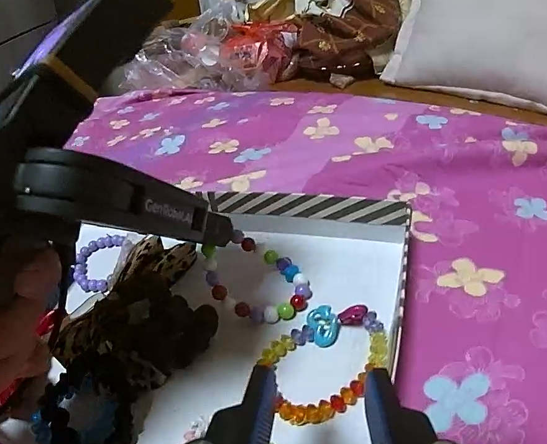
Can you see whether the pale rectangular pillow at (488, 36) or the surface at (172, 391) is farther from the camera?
Probably the pale rectangular pillow at (488, 36).
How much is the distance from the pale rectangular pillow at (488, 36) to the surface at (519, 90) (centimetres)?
About 12.5 cm, straight-line.
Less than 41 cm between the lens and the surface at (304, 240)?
yes
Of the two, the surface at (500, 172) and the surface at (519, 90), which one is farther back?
the surface at (519, 90)
